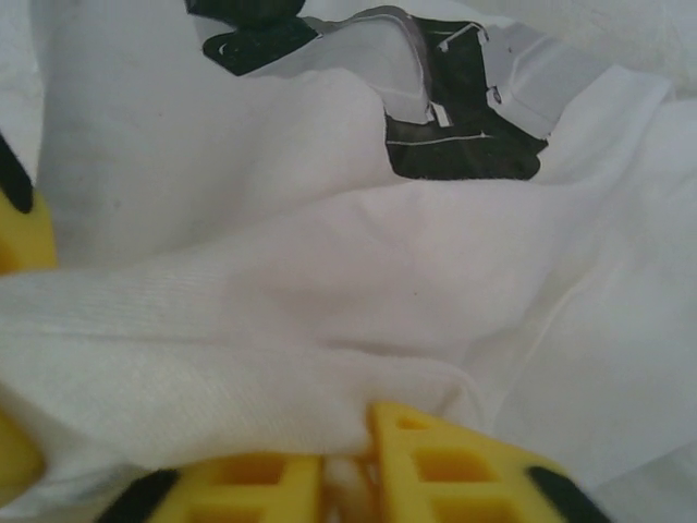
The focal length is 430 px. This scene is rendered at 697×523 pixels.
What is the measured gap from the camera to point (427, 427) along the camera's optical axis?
0.250 ft

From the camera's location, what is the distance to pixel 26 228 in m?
0.063

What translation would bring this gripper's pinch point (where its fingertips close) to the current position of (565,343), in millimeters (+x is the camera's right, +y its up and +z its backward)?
(83, 4, -70)

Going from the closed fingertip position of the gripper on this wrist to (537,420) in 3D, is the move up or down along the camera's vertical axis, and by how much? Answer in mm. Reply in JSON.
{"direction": "down", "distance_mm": 24}

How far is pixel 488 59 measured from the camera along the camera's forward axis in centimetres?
16.6

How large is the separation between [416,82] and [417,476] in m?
0.137

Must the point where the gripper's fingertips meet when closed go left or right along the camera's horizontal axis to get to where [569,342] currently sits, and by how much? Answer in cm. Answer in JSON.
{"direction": "right", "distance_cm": 8.5}

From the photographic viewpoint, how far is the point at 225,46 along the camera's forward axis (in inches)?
6.81

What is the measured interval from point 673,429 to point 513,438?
58mm

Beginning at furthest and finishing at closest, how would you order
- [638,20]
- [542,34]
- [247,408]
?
1. [638,20]
2. [542,34]
3. [247,408]

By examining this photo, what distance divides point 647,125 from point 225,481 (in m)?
0.204

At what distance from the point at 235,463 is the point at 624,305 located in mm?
159

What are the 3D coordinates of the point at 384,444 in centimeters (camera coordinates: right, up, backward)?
(0.7, -3.0, -7.1)

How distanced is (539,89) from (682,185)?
70 millimetres

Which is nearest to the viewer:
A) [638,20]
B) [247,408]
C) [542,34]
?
[247,408]

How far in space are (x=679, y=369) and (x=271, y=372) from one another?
163mm

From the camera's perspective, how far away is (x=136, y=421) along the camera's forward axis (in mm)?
57

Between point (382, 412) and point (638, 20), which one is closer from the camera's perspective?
point (382, 412)

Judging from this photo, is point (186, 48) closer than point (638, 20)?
Yes

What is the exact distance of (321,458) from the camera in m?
0.071

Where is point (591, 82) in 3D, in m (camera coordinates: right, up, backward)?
(0.105, 0.076, -0.179)

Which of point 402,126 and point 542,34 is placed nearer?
point 402,126

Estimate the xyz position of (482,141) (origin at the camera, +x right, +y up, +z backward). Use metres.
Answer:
(0.054, 0.047, -0.166)

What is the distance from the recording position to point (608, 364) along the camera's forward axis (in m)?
0.161

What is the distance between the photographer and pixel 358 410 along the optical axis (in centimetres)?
8.0

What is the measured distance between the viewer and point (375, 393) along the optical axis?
86 millimetres

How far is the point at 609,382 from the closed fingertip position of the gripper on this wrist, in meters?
0.120
